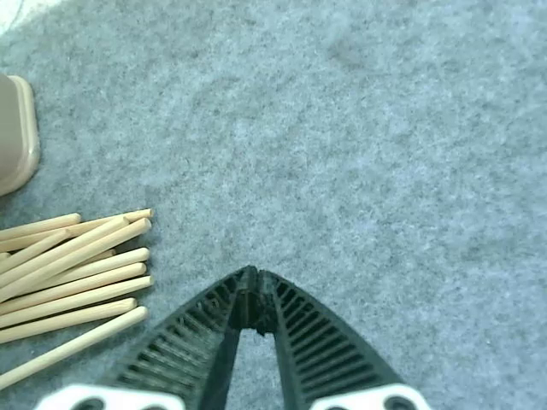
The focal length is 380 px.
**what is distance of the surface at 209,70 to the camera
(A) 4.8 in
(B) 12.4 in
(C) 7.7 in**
(C)

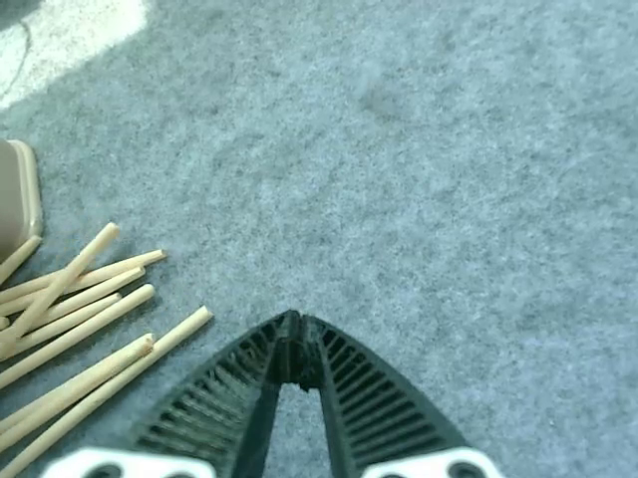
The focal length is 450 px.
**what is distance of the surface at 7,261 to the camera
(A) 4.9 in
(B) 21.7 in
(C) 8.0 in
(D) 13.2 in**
(C)

